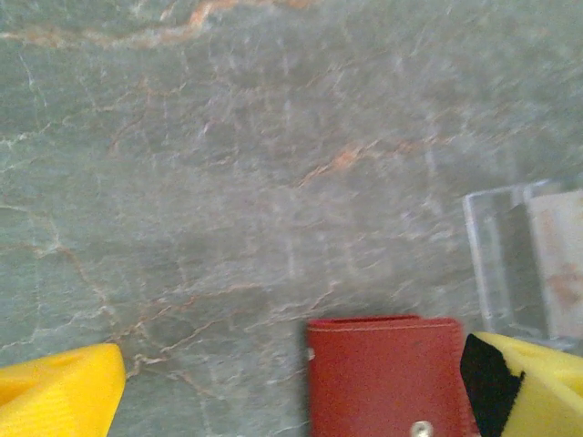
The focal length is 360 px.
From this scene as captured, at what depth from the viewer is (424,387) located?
0.175 metres

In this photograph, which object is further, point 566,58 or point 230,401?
point 566,58

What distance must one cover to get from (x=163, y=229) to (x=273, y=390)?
0.101 metres

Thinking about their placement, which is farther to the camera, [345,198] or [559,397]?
[345,198]

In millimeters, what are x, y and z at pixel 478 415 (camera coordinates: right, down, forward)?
(47, 48, 87)

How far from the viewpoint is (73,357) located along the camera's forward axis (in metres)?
0.082

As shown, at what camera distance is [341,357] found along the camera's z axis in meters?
0.177

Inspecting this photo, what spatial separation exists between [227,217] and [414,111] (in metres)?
0.140

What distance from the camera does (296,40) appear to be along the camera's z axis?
21.2cm

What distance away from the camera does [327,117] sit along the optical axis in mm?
213

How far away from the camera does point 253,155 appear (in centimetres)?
19.7

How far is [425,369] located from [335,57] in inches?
7.18

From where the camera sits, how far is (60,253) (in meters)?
0.165

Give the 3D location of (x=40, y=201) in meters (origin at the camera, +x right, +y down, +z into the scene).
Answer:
(-0.114, -0.008, 0.164)

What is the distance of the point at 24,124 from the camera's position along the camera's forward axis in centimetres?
16.5

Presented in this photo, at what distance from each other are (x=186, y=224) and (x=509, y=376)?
0.149 meters

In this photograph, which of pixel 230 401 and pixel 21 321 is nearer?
pixel 21 321
